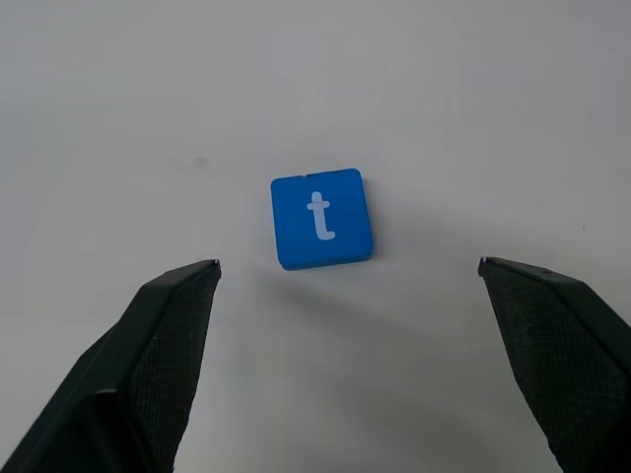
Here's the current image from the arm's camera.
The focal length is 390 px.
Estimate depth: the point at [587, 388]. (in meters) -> It's about 0.063 meters away.
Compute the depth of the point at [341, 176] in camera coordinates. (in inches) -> The point at [341, 176] sits about 5.3 inches away.
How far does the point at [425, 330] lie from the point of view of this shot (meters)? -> Approximately 0.124 meters.
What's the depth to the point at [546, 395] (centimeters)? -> 7.4 centimeters or so.
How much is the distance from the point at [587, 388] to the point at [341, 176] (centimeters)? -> 9.2 centimeters
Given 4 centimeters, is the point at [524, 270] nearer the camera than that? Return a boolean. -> False
